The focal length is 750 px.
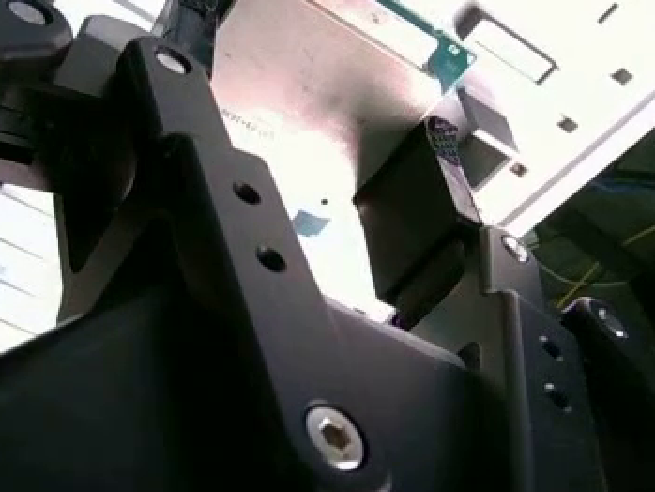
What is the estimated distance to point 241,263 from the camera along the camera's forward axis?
0.081 m

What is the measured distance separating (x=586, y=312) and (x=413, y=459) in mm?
54

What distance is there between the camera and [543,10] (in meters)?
0.406

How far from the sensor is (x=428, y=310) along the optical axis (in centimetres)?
13.6

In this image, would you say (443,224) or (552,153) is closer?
(443,224)

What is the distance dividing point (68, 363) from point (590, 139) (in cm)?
45.0

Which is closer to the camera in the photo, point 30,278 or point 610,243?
point 30,278

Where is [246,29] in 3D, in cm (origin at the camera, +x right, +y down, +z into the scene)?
(-1.6, -4.3, 14.8)

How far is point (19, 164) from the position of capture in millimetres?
111

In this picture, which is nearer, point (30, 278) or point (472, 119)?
point (472, 119)

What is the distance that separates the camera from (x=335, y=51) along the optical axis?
15.4 cm

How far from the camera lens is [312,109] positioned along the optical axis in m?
0.159

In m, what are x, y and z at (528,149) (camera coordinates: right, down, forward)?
(0.123, -0.060, 0.476)

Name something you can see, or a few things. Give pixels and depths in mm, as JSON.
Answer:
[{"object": "chip", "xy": [319, 53], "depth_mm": 153}]

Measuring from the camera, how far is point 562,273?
1.719 m

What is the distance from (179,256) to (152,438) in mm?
26

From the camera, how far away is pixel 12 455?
5.9cm
